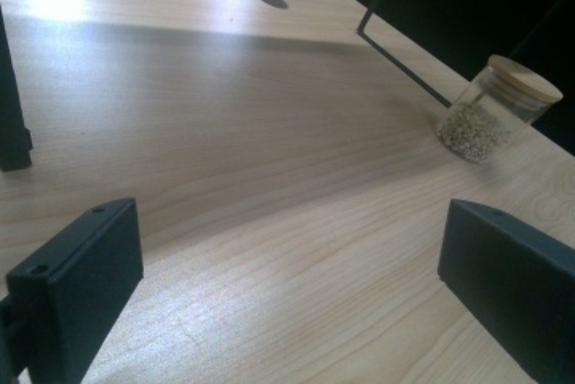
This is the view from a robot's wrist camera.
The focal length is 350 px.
[request] Camera-to-jar range, in meters? Just the number.
[reply] 0.232
[request] How wide must the gripper open to fit around the jar, in meters? Just the number.
[reply] 0.047
[request] please estimate depth for the round lid
I need it in meters. Just the number.
[reply] 0.233
